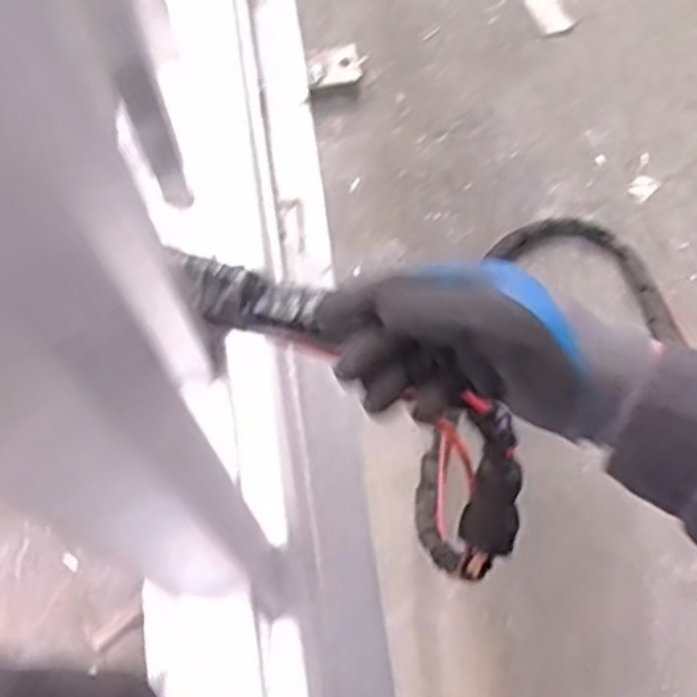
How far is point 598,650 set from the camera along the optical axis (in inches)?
51.34

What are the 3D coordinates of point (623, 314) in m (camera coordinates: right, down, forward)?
(0.499, -0.062, 1.509)

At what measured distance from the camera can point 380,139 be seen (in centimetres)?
165.2

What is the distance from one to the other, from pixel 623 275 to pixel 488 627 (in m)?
0.684

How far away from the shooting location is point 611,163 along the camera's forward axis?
5.459 ft

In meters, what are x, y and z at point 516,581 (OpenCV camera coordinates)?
(0.272, 0.377, 1.347)

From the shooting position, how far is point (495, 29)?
5.977ft

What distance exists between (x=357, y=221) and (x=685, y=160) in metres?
0.674

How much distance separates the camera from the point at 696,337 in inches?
59.60

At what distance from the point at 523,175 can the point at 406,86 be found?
0.357 m

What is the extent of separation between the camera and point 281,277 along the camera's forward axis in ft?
3.340

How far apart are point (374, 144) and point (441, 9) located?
17.72 inches

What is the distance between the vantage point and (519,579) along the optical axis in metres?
1.349

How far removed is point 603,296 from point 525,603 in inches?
22.44

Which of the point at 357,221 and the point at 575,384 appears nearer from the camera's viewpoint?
the point at 575,384

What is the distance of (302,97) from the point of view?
1083 mm

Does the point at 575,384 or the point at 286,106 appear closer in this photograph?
the point at 575,384

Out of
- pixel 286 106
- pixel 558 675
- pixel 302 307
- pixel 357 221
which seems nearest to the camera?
pixel 302 307

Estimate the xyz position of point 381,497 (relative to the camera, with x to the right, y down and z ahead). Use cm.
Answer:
(5.4, 24.5, 136.5)

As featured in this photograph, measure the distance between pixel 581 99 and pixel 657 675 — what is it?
1.089m

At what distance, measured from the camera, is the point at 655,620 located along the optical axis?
4.294ft

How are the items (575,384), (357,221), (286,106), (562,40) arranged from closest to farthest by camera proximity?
(575,384) < (286,106) < (357,221) < (562,40)

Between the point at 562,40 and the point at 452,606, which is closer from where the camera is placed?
the point at 452,606
